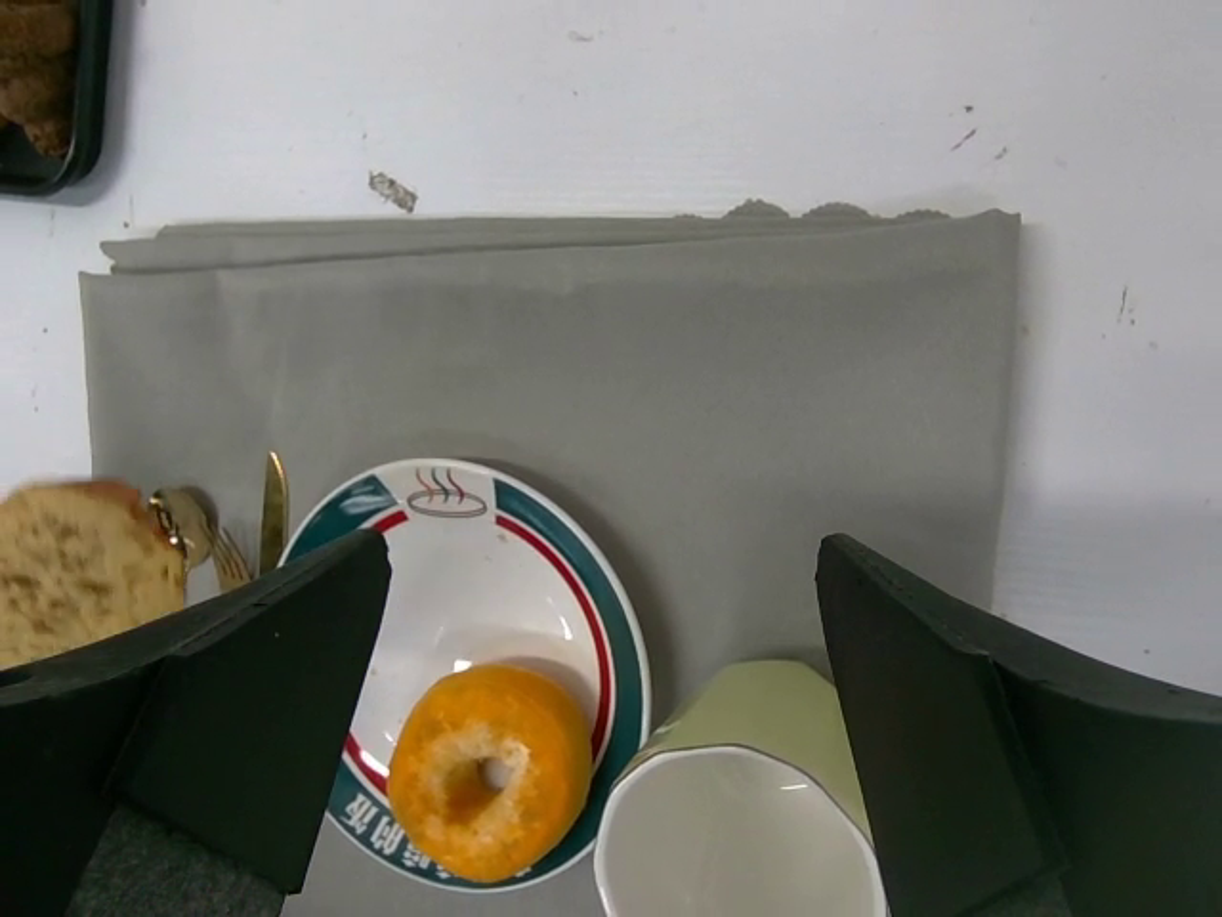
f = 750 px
Using the camera axes x right, y down, z forward, what are the x, y, z coordinates of the cup in centimeters? 3.6, 11.8, 24.5
Give three numbers, x, y, z, in centimeters: the position of the orange bread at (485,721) relative to the camera, with axes x right, y down, z forward. -5.9, 11.2, 31.1
